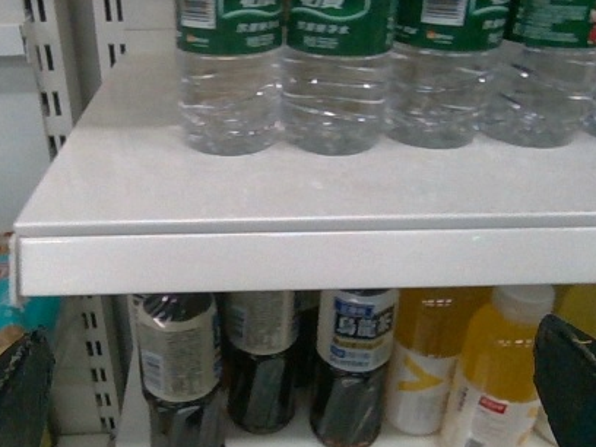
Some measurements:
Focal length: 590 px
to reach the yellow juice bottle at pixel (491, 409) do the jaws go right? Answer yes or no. Yes.
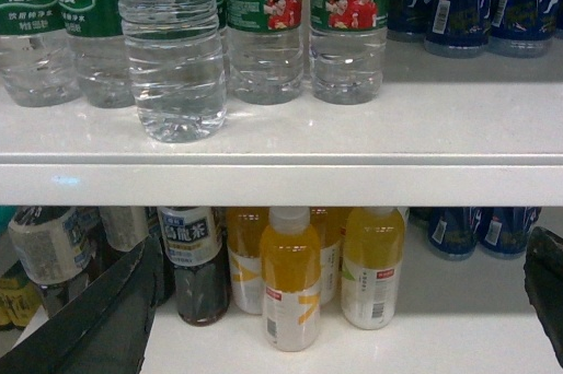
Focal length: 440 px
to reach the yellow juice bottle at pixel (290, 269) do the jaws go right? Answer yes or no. No.
